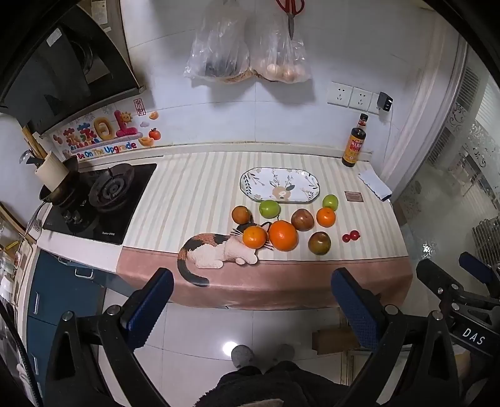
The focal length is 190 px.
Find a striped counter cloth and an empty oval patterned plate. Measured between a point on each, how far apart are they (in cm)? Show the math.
Striped counter cloth: at (193, 194), depth ≈ 65.0 cm
Empty oval patterned plate: at (309, 183), depth ≈ 65.9 cm
Gap in the image plane ≈ 41.1 cm
Depth gap = 65.9 - 65.0 = 0.9 cm
Straight-line distance = √(gap in the image plane² + depth gap²) = √(41.1² + 0.9²) = 41.1 cm
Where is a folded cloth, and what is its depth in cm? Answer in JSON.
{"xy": [375, 185], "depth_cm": 66.0}
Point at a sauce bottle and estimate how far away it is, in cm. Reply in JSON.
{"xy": [354, 144], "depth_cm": 64.4}
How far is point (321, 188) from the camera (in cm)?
66.3
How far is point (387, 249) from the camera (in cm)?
51.3
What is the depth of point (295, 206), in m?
0.62
